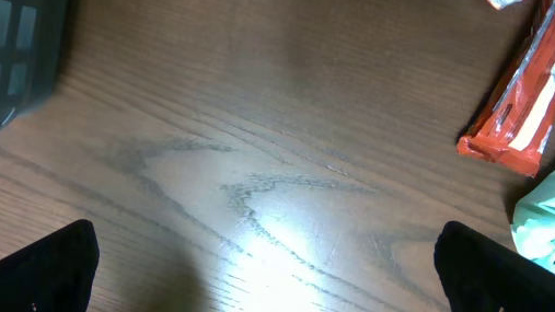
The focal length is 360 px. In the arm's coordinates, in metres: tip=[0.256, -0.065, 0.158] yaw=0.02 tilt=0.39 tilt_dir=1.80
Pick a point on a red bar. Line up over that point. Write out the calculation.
Red bar: at (535, 82)
Spot straight below the gripper: (281, 143)
Gap right in the image: about 0.158 m
Gap up in the image: about 0.048 m
Image right, in the arm's axes = (cos(yaw), sin(yaw)) = (cos(0.02), sin(0.02)) = (1.000, 0.020)
Image up, in the arm's axes = (-sin(yaw), cos(yaw)) = (-0.020, 1.000)
Move = gap right * image right + gap up * image up = 0.158 * (1.000, 0.020) + 0.048 * (-0.020, 1.000) = (0.157, 0.051) m
New position = tip + move = (0.256, -0.065) + (0.157, 0.051) = (0.413, -0.014) m
Length of the move = sqrt(0.157^2 + 0.051^2) = 0.165 m
Lined up before moving (within 0.02 m)? 0.165 >= 0.02, so no
